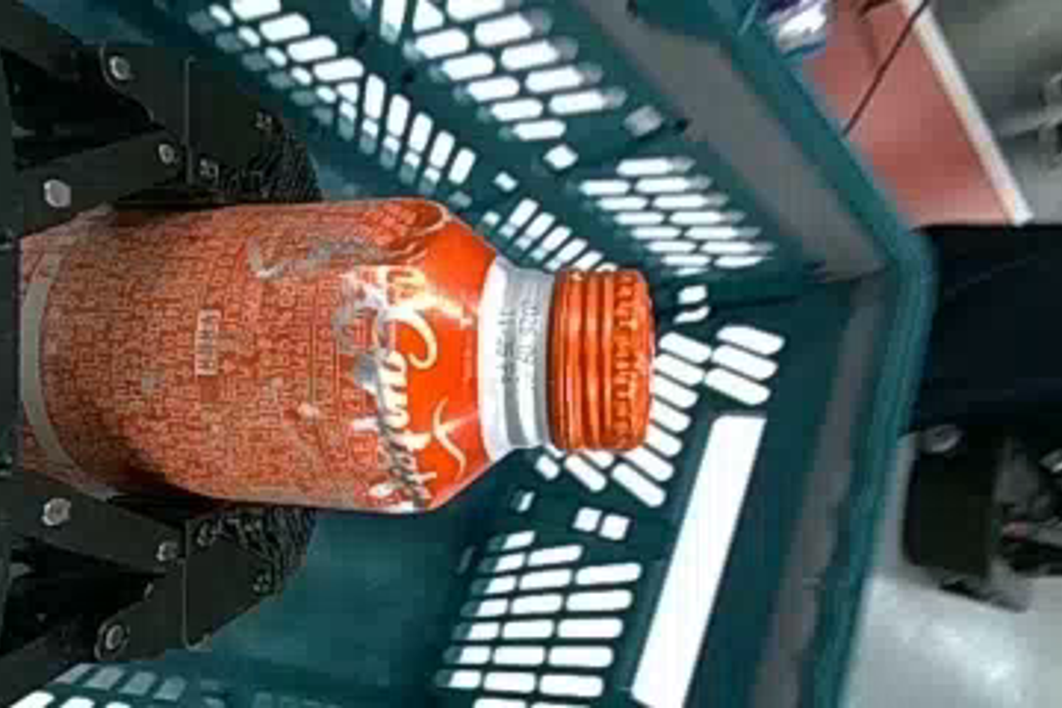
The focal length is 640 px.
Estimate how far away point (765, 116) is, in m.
0.23
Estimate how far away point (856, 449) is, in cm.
26.0
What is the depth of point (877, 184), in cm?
25.4
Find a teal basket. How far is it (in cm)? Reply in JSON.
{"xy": [845, 588], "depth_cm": 23.9}
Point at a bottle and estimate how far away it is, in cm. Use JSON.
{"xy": [255, 355], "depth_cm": 12.2}
